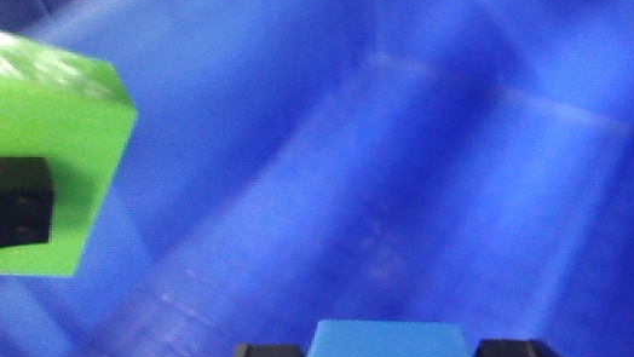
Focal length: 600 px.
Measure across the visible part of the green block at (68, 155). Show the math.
Real size ≈ 7.6 cm
Edges: (68, 52), (68, 275)
Size in pixels = 275 - 52 = 223 px
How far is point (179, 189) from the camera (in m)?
0.363
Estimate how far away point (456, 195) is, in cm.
41.3
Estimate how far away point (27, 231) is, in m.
0.169
